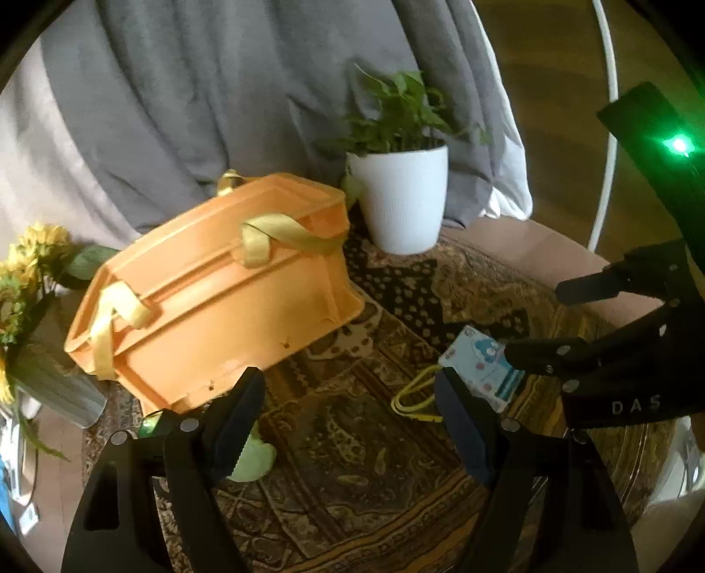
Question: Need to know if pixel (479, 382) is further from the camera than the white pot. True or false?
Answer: False.

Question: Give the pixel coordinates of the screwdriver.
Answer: Not found.

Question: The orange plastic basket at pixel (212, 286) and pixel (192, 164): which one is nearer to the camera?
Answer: The orange plastic basket at pixel (212, 286).

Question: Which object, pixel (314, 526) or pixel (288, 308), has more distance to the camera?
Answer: Pixel (288, 308).

